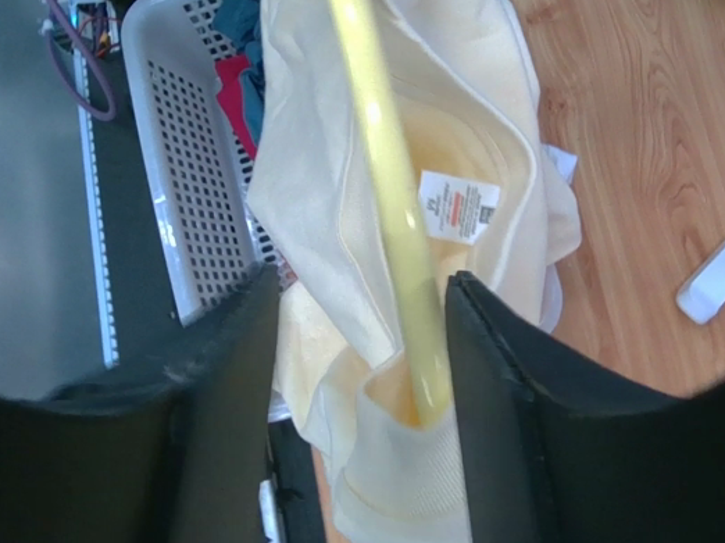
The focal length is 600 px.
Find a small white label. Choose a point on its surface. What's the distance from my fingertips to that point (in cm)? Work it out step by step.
Where the fingertips would meet: pixel (366, 280), depth ≈ 14.9 cm
Small white label: pixel (460, 200), depth ≈ 21.2 cm
Ahead = object depth - fingertip depth = 21.2 - 14.9 = 6.3 cm
Right of the fingertips ≈ 3.3 cm
Down from the fingertips ≈ -2.1 cm
Distance = √(ahead² + right² + down²) = √(6.3² + 3.3² + (-2.1)²) = 7.4 cm
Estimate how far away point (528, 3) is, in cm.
56.9
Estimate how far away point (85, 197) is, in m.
0.555
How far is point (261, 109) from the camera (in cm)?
47.0
